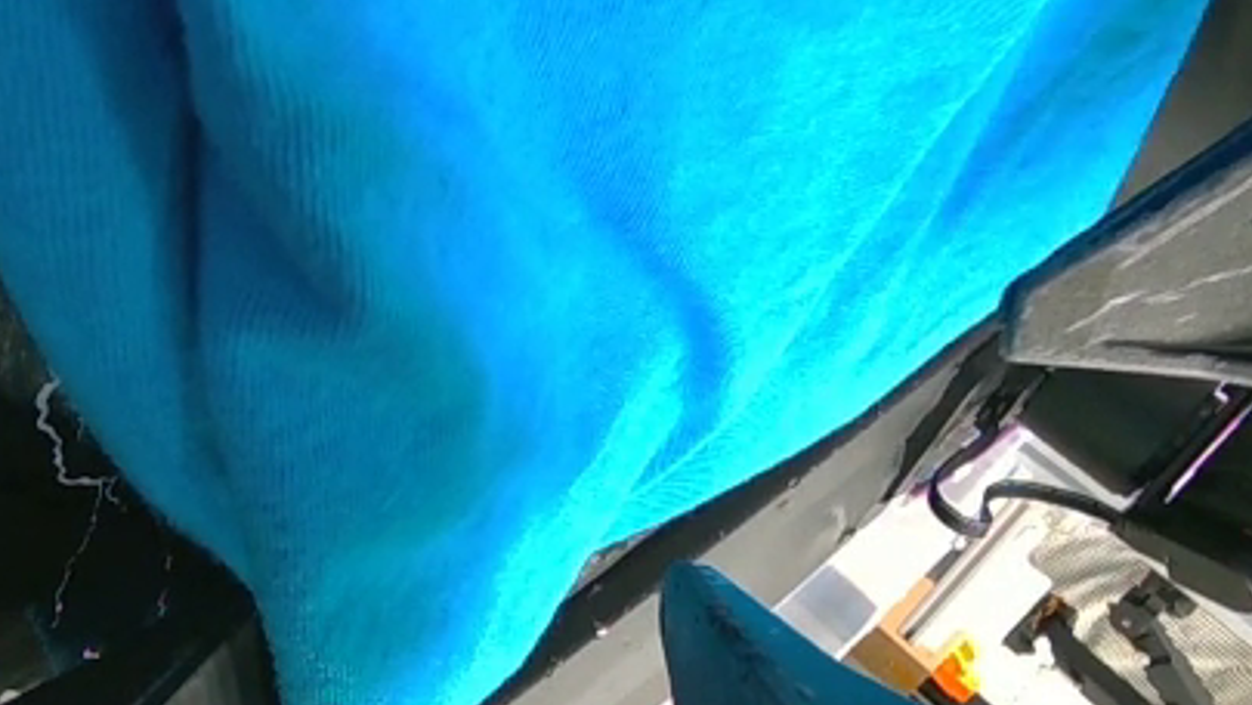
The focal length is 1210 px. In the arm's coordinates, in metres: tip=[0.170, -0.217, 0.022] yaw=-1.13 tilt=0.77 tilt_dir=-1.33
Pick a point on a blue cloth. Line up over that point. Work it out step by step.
Blue cloth: at (489, 100)
Where the gripper would land: (373, 497)
Gap right in the picture ≈ 0.008 m
Gap up in the picture ≈ 0.070 m
Picture right, in the arm's axes = (cos(yaw), sin(yaw)) = (cos(-1.13), sin(-1.13)) = (0.427, -0.904)
Picture up, in the arm's axes = (-sin(yaw), cos(yaw)) = (0.904, 0.427)
Move = gap right × picture right + gap up × picture up = 0.008 × (0.427, -0.904) + 0.070 × (0.904, 0.427) = (0.067, 0.023) m
Goal = tip + move = (0.170, -0.217) + (0.067, 0.023) = (0.237, -0.194) m
Length of the move = √(0.067² + 0.023²) = 0.071 m
Lined up before the move (within 0.02 m)? 0.071 ≥ 0.02, so no
